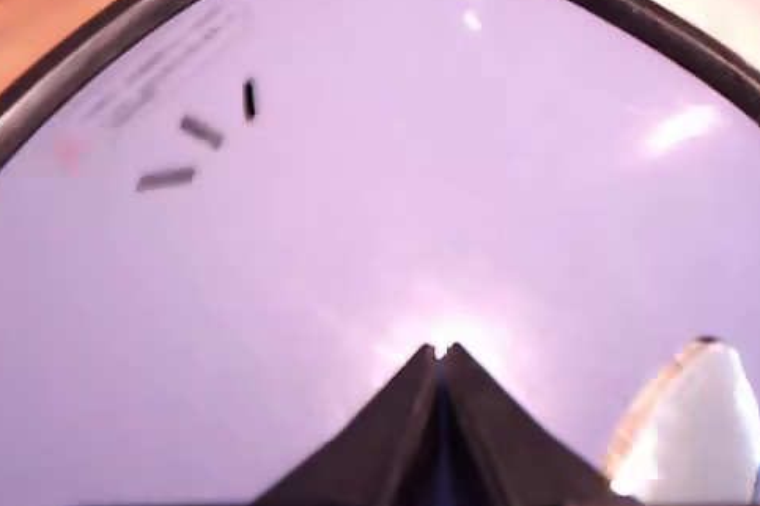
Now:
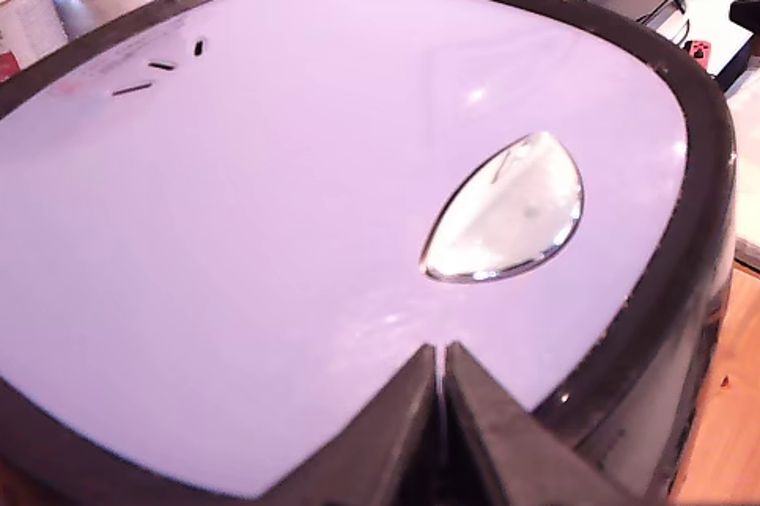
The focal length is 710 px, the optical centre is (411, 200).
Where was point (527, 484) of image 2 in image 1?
on the gripper
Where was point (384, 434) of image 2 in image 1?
on the gripper
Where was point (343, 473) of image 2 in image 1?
on the gripper
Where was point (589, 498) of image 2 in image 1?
on the gripper
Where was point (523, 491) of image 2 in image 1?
on the gripper
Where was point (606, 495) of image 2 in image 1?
on the gripper
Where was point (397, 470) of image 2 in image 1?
on the gripper
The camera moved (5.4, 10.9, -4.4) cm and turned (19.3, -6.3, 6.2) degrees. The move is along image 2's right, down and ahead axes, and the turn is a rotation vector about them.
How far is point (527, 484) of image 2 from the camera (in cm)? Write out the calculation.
Same point in image 1: it moves with the camera, so can't triangulate
Depth ≈ 8.2 cm
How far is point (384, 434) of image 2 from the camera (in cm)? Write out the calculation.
Same point in image 1: it moves with the camera, so can't triangulate
Depth ≈ 9.6 cm
